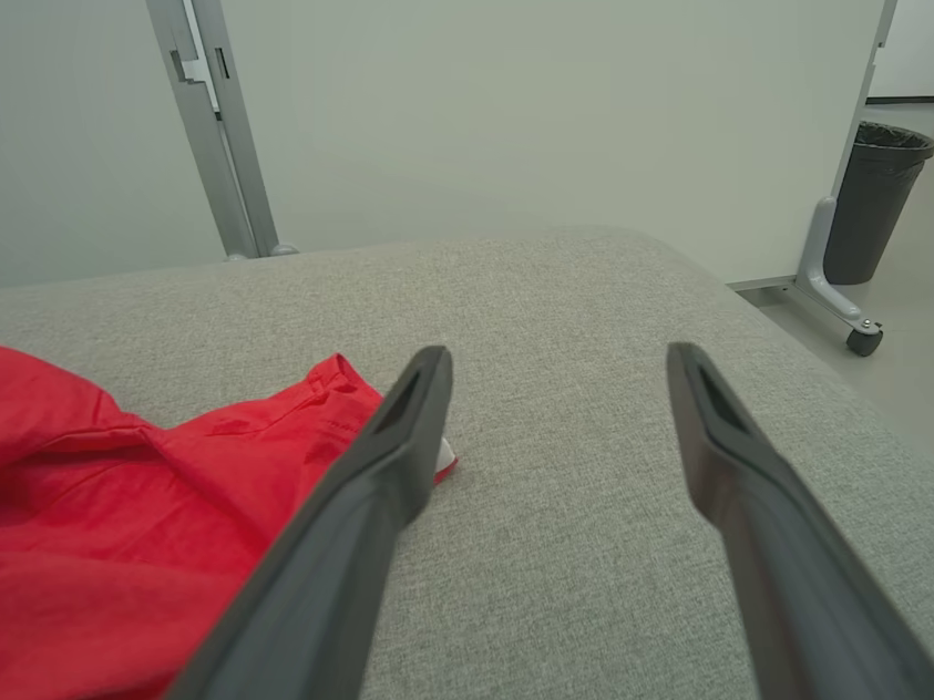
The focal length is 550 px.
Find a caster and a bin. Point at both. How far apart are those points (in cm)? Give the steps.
Caster: at (862, 342), depth ≈ 98.9 cm
Bin: at (891, 151), depth ≈ 104.6 cm
Offset across the image ≈ 38.1 cm
Depth offset = 104.6 − 98.9 = 5.7 cm
Distance = √(offset across the image² + depth offset²) = √(38.1² + 5.7²) = 38.5 cm
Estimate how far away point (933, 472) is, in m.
0.280
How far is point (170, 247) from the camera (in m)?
0.711
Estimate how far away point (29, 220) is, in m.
0.648
